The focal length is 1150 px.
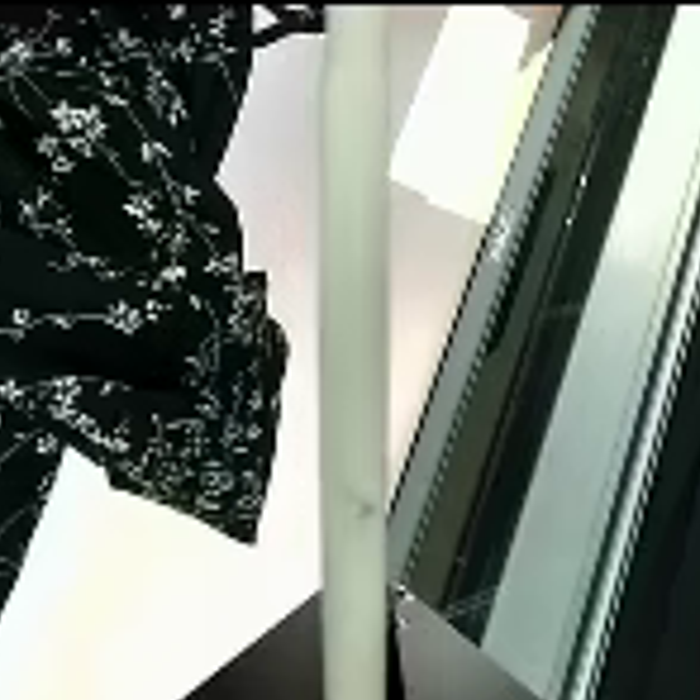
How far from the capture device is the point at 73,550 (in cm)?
34.1

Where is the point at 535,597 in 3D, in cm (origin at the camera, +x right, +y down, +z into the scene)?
(6.0, 8.0, 36.6)

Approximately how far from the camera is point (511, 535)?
37.8 centimetres

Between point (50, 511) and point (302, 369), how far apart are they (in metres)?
0.093

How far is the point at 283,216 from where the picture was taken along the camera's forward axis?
0.393 meters

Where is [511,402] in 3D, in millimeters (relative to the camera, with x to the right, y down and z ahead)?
(56, 18, 397)

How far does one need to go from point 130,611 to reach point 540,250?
19.4 centimetres

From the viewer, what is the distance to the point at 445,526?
1.238ft

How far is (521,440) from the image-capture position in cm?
39.2

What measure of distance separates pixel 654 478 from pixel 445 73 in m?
0.165

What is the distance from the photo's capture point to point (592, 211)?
0.425 meters

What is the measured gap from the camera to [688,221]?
426 mm

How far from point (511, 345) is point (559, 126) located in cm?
9.0

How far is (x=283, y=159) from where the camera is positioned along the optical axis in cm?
39.9

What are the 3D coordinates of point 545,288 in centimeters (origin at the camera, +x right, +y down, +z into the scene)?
(7.0, -2.2, 41.3)

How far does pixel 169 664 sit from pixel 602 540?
0.147 m

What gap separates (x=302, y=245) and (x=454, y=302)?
58 mm

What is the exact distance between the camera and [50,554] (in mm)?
339
